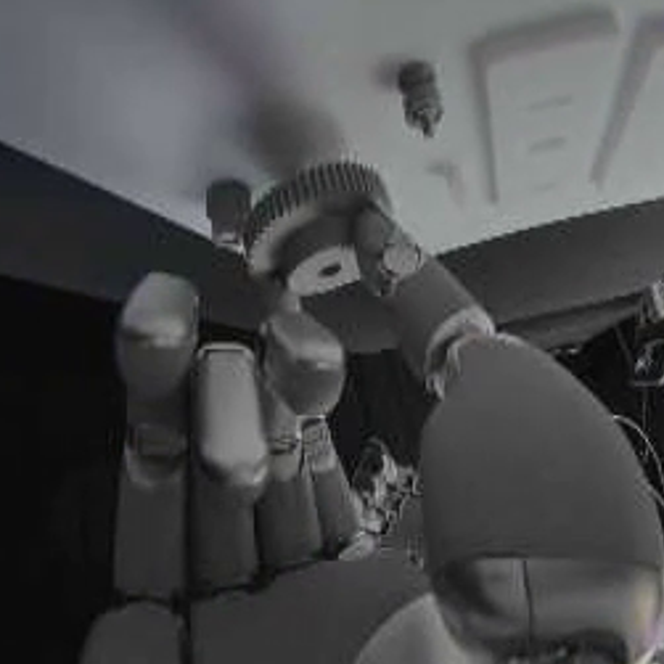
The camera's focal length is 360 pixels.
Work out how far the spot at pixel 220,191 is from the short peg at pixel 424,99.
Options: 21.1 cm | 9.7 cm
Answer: 9.7 cm
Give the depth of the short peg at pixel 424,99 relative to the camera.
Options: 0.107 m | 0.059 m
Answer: 0.107 m
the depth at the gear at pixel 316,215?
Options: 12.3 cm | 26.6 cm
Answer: 12.3 cm
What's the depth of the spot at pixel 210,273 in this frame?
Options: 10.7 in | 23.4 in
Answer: 10.7 in
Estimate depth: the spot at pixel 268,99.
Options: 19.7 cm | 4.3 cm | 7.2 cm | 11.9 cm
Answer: 11.9 cm
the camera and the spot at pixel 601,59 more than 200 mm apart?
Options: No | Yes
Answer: No
